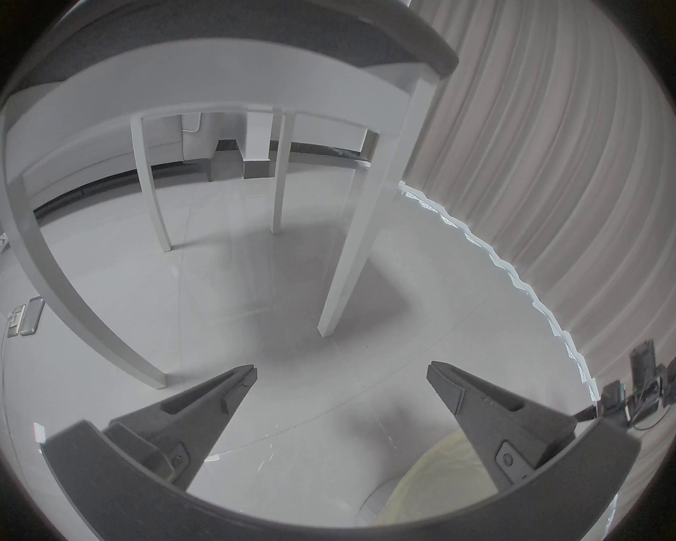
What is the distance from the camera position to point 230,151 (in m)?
1.19

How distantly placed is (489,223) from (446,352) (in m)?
1.01

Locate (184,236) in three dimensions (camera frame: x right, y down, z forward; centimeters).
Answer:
(-46.5, -10.4, 46.5)

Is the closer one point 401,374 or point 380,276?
point 401,374

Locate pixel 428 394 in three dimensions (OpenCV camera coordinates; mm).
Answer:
(190, 259, 325)

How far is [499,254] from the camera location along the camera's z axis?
3.070 feet

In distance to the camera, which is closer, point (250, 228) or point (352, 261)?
point (352, 261)

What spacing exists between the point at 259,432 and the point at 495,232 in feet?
4.69

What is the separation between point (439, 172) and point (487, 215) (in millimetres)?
467

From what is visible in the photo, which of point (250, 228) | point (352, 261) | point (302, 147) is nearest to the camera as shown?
point (352, 261)

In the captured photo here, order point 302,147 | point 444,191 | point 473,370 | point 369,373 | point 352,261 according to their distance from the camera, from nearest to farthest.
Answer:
point 352,261 < point 369,373 < point 473,370 < point 444,191 < point 302,147

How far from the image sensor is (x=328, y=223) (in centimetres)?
70.0

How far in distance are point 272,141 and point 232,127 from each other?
34.5 cm

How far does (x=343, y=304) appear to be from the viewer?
0.31 m

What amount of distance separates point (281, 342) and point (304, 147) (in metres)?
1.71

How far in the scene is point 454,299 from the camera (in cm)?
57.1

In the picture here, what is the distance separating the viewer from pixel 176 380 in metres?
0.23

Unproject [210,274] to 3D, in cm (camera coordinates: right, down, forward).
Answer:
(-30.9, 0.9, 40.4)

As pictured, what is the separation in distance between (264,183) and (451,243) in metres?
1.02

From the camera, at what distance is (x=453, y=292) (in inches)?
23.52

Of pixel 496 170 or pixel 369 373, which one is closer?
pixel 369 373

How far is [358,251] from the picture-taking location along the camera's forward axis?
0.748 ft

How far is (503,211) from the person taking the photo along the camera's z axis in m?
0.88
